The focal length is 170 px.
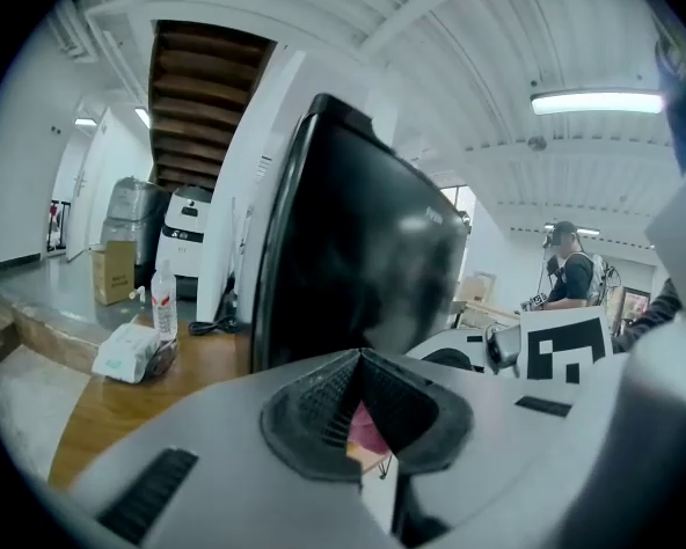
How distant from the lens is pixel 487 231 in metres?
4.460

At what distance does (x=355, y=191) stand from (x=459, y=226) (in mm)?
291

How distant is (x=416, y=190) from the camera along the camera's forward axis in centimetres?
22.5

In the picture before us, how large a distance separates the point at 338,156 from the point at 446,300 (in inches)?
14.88

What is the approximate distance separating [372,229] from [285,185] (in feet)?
0.354

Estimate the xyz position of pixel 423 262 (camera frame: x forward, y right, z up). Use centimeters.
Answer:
(27.6, 13.5, 2.0)

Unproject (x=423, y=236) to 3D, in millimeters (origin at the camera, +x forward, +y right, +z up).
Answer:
(258, 128, 60)

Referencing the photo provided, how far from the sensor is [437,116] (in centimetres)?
144.2

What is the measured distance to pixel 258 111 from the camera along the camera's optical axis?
0.915 m

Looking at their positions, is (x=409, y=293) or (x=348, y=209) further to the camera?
(x=409, y=293)

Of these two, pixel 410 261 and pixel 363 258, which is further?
pixel 410 261

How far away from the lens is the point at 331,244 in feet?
0.599

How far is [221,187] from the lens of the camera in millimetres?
967

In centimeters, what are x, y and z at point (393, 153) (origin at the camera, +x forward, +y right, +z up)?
(19.1, 6.3, 15.6)

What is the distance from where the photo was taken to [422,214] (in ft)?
0.800

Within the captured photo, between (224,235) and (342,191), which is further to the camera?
(224,235)

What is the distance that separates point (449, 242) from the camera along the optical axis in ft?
1.033

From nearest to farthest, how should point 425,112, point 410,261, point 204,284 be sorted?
1. point 410,261
2. point 204,284
3. point 425,112

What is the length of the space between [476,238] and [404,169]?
632.4 centimetres

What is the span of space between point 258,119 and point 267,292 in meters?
1.510

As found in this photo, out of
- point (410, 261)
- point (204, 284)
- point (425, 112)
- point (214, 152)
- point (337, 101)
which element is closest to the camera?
point (337, 101)

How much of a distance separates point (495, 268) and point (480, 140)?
13.845ft

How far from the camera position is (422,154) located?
5.095m
